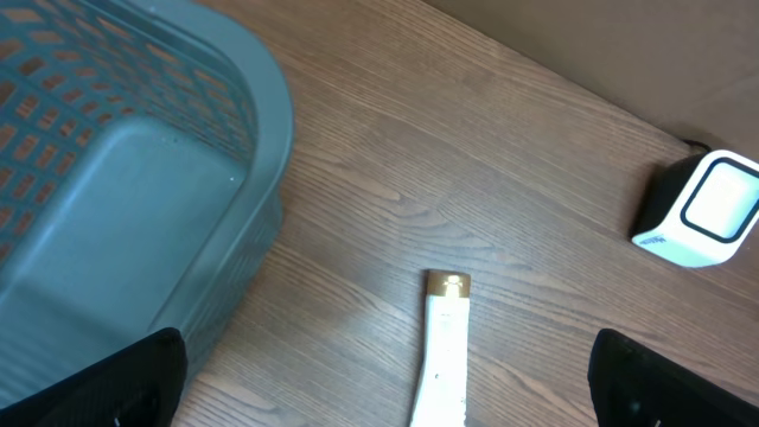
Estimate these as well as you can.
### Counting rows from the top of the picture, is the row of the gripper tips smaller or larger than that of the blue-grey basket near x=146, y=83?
The row number is larger for the gripper tips.

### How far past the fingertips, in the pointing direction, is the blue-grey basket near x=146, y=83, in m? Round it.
The blue-grey basket near x=146, y=83 is 0.27 meters ahead.

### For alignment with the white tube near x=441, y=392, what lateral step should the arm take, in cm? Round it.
Close to 7 centimeters to the right.

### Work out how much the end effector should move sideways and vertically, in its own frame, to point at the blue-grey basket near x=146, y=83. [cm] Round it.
It's 20 centimeters to the left and 3 centimeters up in the gripper's frame.

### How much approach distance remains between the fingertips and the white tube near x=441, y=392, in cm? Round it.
It's 22 centimeters.

